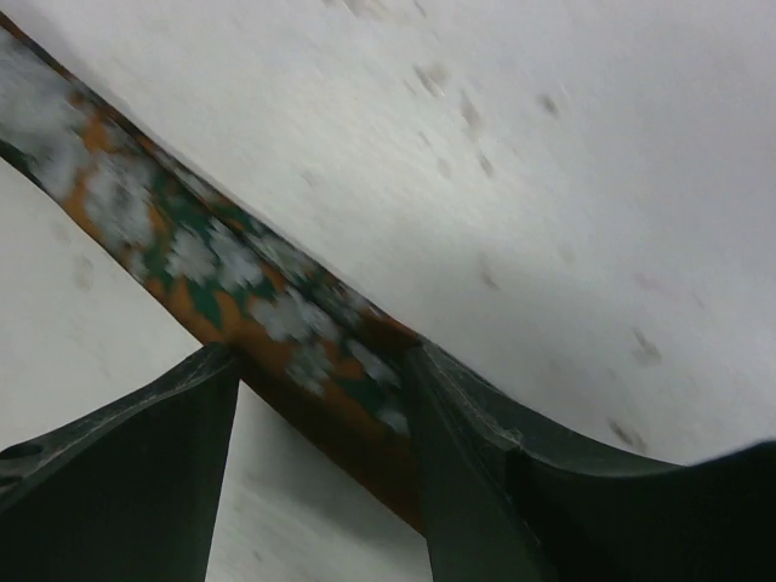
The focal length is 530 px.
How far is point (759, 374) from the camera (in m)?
0.133
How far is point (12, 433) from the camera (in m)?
0.188
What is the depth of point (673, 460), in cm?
13.9
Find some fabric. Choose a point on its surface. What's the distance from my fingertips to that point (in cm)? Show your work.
Where the fingertips would meet: at (318, 355), depth ≈ 14.9 cm
Fabric: at (241, 287), depth ≈ 15.7 cm
Ahead = object depth - fingertip depth = 15.7 - 14.9 = 0.8 cm
Right of the fingertips ≈ -2.3 cm
Down from the fingertips ≈ -1.9 cm
Total distance = √(ahead² + right² + down²) = √(0.8² + (-2.3)² + (-1.9)²) = 3.1 cm
